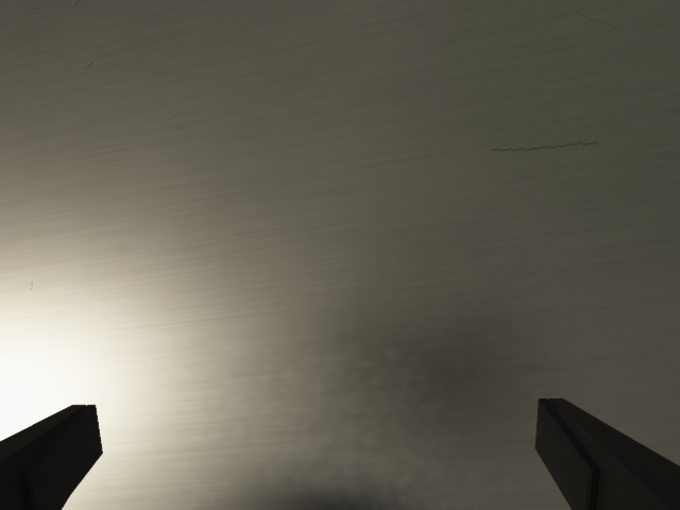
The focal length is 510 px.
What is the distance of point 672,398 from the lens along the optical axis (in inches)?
7.13

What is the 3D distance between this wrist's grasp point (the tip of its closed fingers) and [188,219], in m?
0.128

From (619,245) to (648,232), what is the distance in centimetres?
1.1

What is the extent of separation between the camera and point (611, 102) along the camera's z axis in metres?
0.195

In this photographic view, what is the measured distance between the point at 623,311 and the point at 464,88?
0.105 metres

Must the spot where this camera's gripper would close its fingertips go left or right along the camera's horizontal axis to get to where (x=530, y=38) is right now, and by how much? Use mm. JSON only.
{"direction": "right", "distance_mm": 82}

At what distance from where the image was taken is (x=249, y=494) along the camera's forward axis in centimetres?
20.5

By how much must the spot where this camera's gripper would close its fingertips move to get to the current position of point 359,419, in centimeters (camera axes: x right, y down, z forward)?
(1.4, 2.3, 7.5)

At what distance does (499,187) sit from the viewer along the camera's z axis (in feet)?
0.654

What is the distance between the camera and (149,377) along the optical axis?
218 mm

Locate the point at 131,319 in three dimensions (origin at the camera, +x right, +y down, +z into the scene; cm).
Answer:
(-9.1, 2.8, 22.2)

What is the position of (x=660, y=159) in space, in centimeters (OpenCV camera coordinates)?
(12.0, -3.6, 19.0)

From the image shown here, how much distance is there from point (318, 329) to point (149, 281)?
79mm

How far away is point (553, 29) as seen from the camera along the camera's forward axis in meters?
0.202

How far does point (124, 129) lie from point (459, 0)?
15.7 cm

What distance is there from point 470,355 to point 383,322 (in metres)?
0.036

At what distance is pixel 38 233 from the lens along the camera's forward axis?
235 millimetres

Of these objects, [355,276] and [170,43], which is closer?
[355,276]

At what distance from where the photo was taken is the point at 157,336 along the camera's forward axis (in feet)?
0.718

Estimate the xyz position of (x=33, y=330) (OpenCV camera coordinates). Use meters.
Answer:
(-0.139, 0.034, 0.230)

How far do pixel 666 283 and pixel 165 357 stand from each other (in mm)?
199

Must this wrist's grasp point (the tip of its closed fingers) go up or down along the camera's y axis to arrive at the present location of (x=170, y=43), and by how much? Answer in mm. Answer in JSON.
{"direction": "up", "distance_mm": 139}

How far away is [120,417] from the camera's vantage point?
21.8 centimetres

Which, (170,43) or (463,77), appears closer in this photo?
(463,77)
